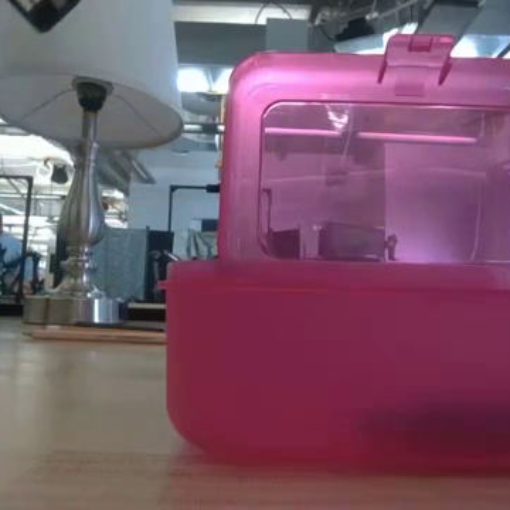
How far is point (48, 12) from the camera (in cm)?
33.7
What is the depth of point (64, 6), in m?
0.336
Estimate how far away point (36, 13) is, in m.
0.339
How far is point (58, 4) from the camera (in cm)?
33.3
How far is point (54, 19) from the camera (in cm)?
33.7
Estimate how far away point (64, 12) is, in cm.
33.8
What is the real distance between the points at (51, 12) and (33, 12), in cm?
1.5
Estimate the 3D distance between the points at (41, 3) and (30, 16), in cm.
2.4
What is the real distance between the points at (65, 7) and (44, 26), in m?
0.021
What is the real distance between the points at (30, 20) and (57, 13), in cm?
2.0
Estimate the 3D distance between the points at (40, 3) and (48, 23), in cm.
1.8
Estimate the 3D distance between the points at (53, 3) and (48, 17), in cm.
1.1
